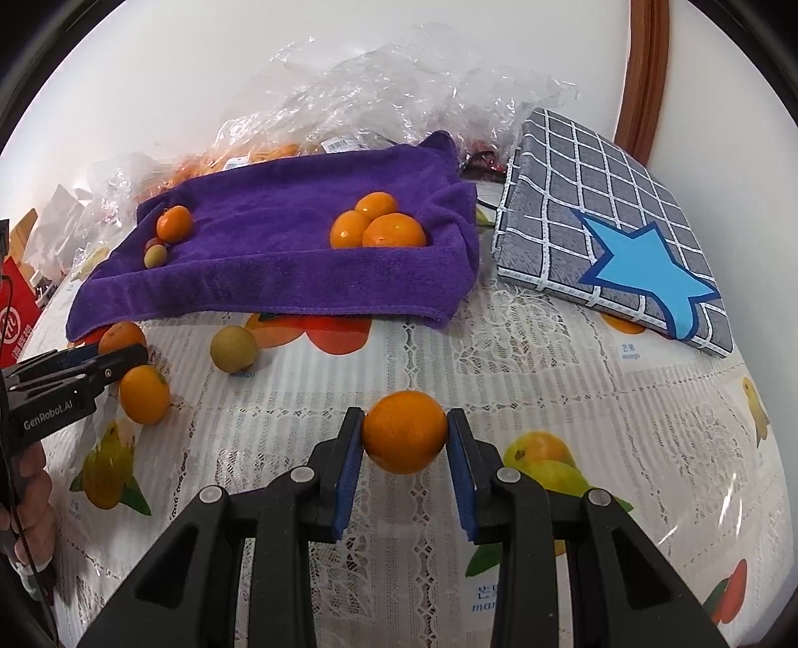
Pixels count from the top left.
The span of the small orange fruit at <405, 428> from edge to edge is 1.3 inches.
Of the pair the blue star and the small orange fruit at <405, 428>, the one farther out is the blue star.
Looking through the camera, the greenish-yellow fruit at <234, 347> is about 5.8 inches away.
